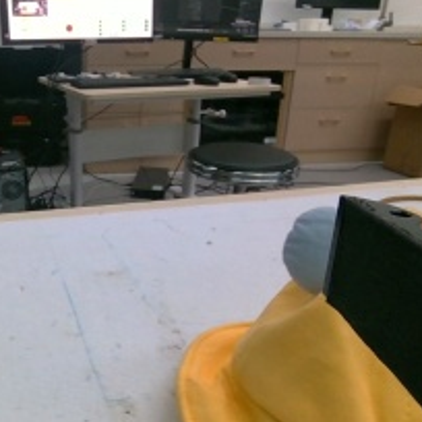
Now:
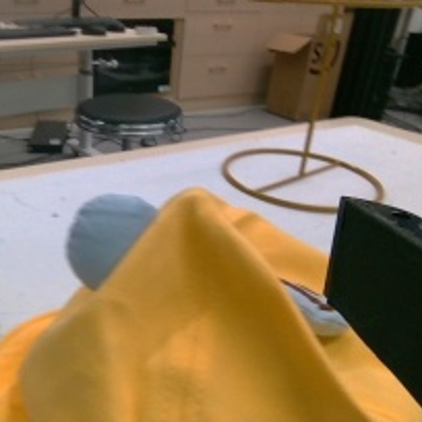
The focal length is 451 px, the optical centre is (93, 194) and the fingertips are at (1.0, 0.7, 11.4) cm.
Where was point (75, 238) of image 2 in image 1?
[294, 244]
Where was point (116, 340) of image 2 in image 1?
[348, 334]
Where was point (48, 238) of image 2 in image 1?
[207, 261]
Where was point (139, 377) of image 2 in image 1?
[374, 371]
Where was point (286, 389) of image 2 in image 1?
out of view
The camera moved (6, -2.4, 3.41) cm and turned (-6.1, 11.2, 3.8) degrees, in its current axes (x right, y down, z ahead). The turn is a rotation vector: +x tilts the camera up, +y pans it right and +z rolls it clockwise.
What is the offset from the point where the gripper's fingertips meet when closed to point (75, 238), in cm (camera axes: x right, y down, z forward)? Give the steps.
Match in image 1: (294, 244)
Lens distortion: small
Without the rotation = (294, 244) rotated by (6.1, -11.2, -3.8) degrees = (196, 184)
Parallax in x = 196 − 75 = 121 px
Pixels from centre = 196 − 93 = 103 px
Depth = (focal length × move right − pixels from centre × move ahead) / parallax = (451 × 6 − 103 × 3.41) / 121 = (2706 − 351.23) / 121 = 2354.77 / 121 = 19.5 cm
Right of the camera = (x − centre x) × depth / focal length = (75 − 93) × 19.5 / 451 = -0.8 cm
Down from the camera = (y − centre y) × depth / focal length = (238 − 194) × 19.5 / 451 = 1.9 cm
From the fingertips = (right, down, depth) − fingertips = (-0.8, 1.9, 19.5) − (1.0, 0.7, 11.4) = (-1.8, 1.2, 8.1) cm
Between the fingers? no
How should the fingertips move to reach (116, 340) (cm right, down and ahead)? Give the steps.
Match in image 1: (348, 334)
Lens distortion: small
Without the rotation = (348, 334) rotated by (6.1, -11.2, -3.8) degrees = (244, 261)
Parallax in x = 244 − 116 = 128 px
Pixels from centre = 244 − 93 = 151 px
Depth = (focal length × move right − pixels from centre × move ahead) / parallax = (451 × 6 − 151 × 3.41) / 128 = (2706 − 514.91) / 128 = 2191.09 / 128 = 17.1 cm
Right of the camera = (x − centre x) × depth / focal length = (116 − 93) × 17.1 / 451 = 0.9 cm
Down from the camera = (y − centre y) × depth / focal length = (340 − 194) × 17.1 / 451 = 5.5 cm
From the fingertips = (right, down, depth) − fingertips = (0.9, 5.5, 17.1) − (1.0, 0.7, 11.4) = (-0.1, 4.8, 5.7) cm
Between the fingers? no
